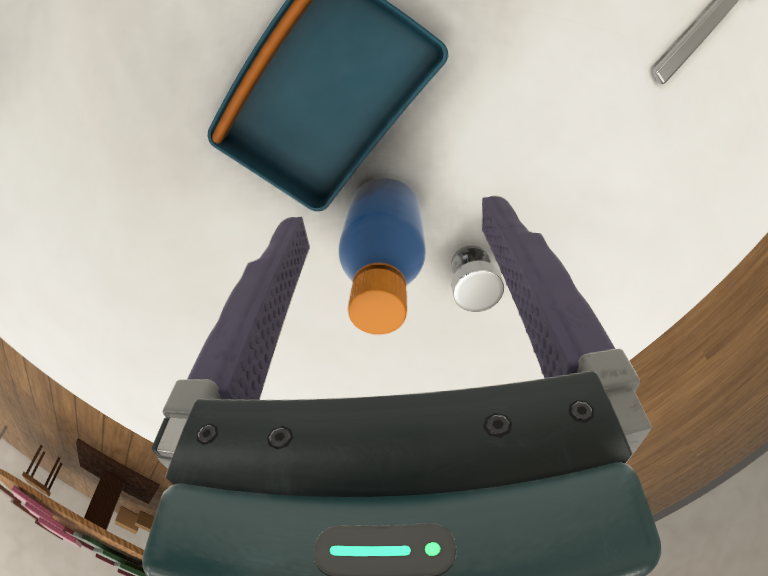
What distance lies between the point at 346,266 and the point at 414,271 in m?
0.038

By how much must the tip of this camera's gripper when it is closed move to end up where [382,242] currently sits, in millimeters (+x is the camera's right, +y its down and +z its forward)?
(-5, 6, 27)

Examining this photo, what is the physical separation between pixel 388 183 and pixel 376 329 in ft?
0.368

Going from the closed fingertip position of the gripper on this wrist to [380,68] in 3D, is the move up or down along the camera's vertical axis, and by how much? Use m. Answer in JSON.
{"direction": "up", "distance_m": 0.111}

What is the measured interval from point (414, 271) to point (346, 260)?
0.038 meters

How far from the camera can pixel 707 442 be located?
6.920 ft

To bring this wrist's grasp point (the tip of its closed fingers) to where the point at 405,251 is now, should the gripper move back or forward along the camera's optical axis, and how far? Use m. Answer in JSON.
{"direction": "forward", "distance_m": 0.031}

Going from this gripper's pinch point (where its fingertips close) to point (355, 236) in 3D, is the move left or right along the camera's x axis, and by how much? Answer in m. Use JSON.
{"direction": "left", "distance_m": 0.020}

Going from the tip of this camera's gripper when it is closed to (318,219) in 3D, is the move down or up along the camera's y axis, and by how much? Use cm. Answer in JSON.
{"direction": "up", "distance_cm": 2.3}

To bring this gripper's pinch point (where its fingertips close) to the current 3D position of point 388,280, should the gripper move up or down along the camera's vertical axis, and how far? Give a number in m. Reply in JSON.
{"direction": "down", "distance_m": 0.026}

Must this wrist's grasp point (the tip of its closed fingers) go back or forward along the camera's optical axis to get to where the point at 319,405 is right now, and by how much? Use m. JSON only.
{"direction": "back", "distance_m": 0.101}

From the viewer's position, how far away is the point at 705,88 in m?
0.187

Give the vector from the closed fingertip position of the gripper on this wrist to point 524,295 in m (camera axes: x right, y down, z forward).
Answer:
(0.039, 0.032, -0.057)

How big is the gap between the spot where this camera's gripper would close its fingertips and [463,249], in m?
0.133

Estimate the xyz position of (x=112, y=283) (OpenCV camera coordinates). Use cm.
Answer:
(-29.0, -0.5, 32.2)

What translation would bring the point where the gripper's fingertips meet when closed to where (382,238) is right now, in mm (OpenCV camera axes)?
(-5, 4, 29)

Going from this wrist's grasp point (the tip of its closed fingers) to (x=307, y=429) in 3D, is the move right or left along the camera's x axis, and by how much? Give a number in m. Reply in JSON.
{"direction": "left", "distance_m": 0.017}

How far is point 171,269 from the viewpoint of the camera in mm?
309

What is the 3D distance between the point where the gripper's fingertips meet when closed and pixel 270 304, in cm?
7.3

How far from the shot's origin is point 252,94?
0.218 meters
